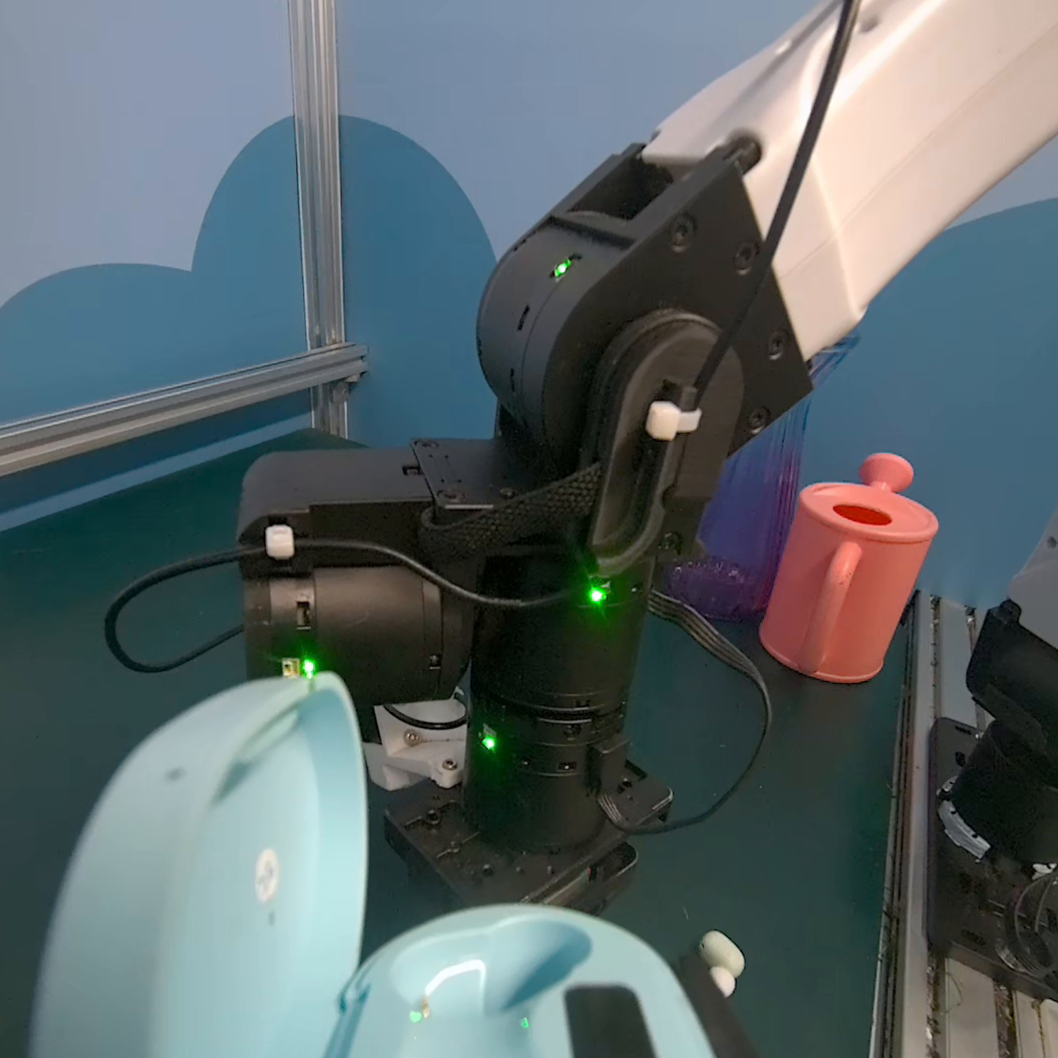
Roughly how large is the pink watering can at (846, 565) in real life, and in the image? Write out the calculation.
Real size ≈ 19.9 cm
Edge pixels: (804, 673), (891, 454)
Size in the image = √((891 - 804)² + (673 - 454)²) = 236 px
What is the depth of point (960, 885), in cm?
36.9
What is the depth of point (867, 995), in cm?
32.5
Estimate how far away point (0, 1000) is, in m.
0.285
